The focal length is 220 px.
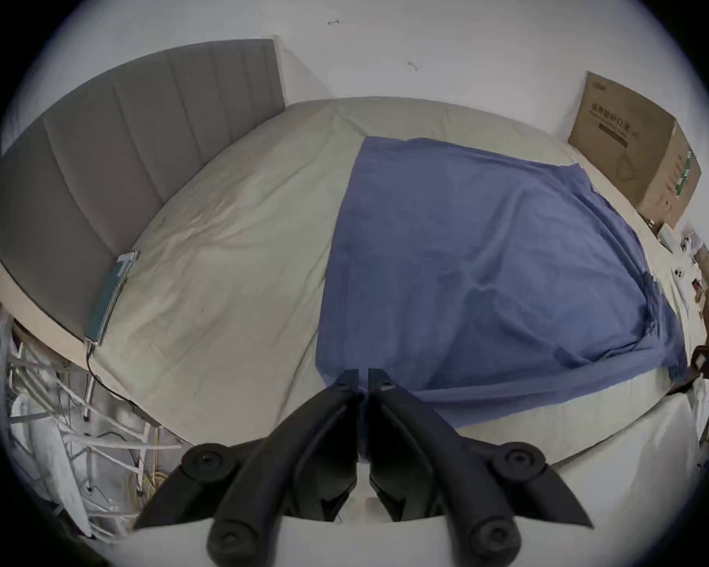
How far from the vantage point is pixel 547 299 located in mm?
164

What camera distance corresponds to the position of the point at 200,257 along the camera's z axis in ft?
0.759

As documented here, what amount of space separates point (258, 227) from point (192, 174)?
368 mm

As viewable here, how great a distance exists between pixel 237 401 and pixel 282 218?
20.6cm

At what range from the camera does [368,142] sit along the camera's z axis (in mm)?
375

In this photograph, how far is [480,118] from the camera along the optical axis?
1.851ft

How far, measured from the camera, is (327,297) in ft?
0.617

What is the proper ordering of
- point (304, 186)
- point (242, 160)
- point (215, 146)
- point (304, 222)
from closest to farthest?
point (304, 222) < point (304, 186) < point (242, 160) < point (215, 146)

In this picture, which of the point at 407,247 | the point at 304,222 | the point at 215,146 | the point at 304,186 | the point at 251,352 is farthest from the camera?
the point at 215,146

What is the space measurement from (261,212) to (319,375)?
0.727ft

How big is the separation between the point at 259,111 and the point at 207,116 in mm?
279

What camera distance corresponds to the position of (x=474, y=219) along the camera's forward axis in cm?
23.1

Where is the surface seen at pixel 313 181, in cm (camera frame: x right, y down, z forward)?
(-6.1, -15.2, 30.2)

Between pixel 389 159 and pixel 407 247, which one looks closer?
pixel 407 247

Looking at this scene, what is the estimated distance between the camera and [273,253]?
0.224 m

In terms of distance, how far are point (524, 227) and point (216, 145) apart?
2.328 ft

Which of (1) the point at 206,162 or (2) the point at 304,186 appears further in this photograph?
(1) the point at 206,162

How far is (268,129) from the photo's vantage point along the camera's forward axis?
0.532 metres

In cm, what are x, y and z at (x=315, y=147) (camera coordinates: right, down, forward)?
(-7.9, -27.1, 38.3)

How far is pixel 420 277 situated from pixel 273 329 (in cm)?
13.6

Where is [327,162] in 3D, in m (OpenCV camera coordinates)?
(-0.047, -0.206, 0.337)

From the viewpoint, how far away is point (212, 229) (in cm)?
26.0

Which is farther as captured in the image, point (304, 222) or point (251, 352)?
point (304, 222)
